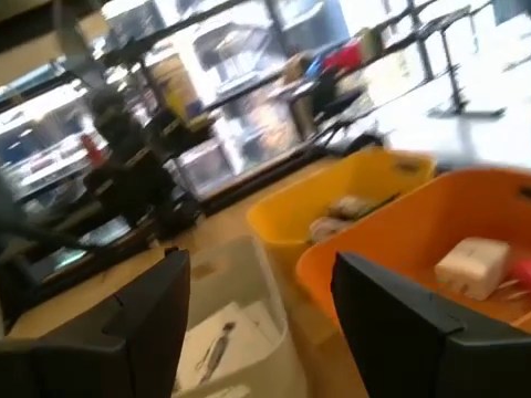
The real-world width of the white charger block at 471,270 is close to 2.4 in.
